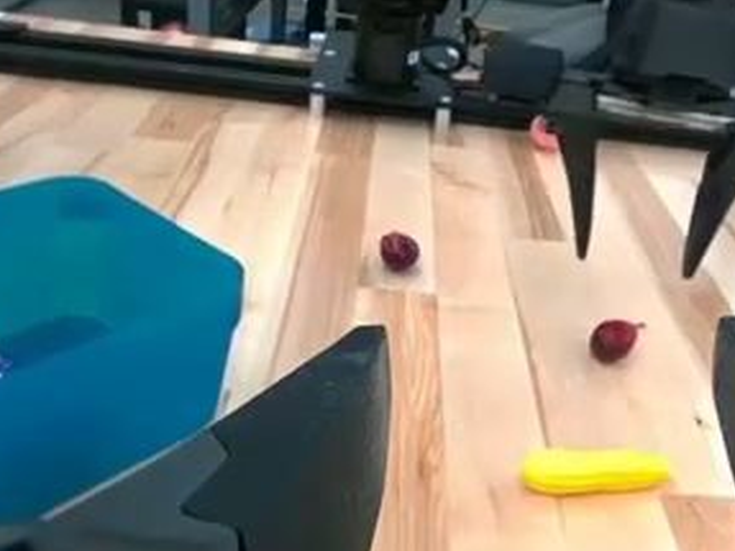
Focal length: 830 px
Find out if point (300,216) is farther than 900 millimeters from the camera nope
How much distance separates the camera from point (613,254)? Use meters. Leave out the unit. 0.538
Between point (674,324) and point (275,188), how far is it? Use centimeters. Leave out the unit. 28.0
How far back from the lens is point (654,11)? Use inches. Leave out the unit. 13.6
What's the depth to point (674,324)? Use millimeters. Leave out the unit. 465
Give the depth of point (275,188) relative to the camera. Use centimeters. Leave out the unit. 58.0
